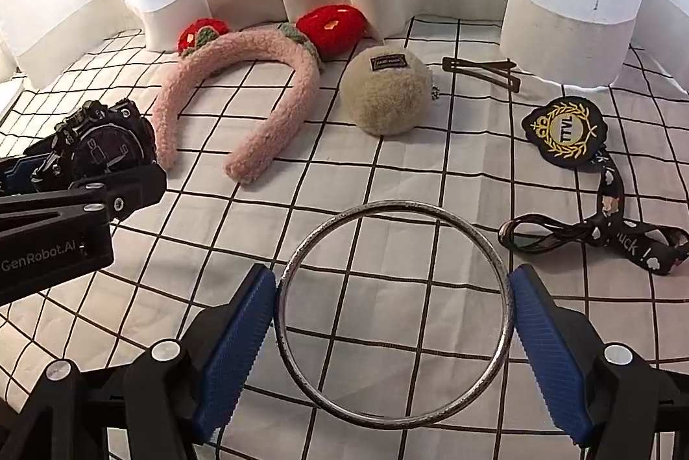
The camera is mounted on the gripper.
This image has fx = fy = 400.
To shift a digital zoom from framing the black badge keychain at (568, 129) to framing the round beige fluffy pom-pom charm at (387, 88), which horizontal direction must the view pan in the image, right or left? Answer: Left.
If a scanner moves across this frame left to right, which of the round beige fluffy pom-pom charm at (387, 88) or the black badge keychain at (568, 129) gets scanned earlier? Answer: The round beige fluffy pom-pom charm.
